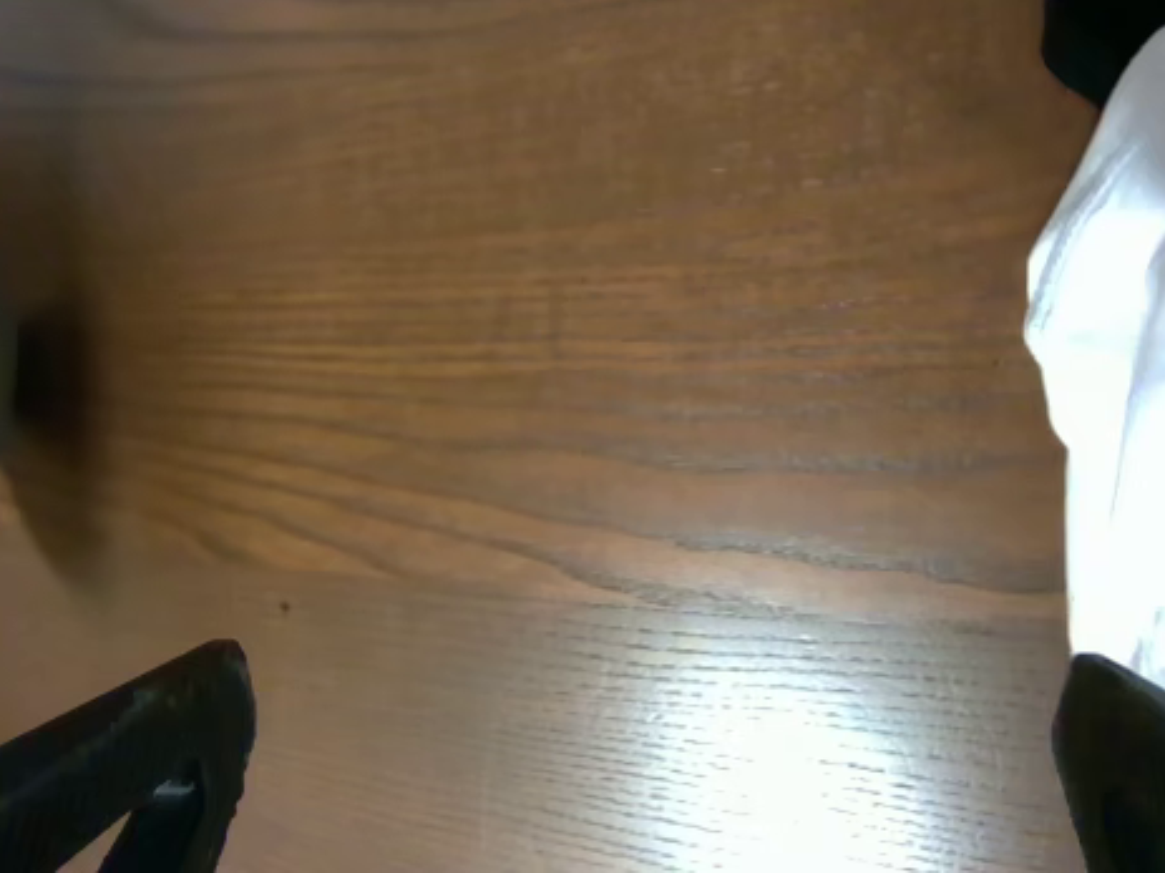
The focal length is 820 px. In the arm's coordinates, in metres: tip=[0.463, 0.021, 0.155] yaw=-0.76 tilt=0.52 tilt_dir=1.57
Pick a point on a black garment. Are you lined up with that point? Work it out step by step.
Black garment: pixel (1110, 3)
Where the gripper would land: (854, 503)
Gap right in the picture ≈ 0.063 m
Gap up in the picture ≈ 0.132 m
Picture right, in the arm's axes = (cos(yaw), sin(yaw)) = (cos(-0.76), sin(-0.76)) = (0.725, -0.689)
Picture up, in the arm's axes = (-sin(yaw), cos(yaw)) = (0.689, 0.725)
Move = gap right * picture right + gap up * picture up = 0.063 * (0.725, -0.689) + 0.132 * (0.689, 0.725) = (0.137, 0.052) m
New position = tip + move = (0.463, 0.021) + (0.137, 0.052) = (0.600, 0.073) m
Distance to move = sqrt(0.137^2 + 0.052^2) = 0.147 m
Lined up (within 0.02 m)? 0.147 >= 0.02, so no
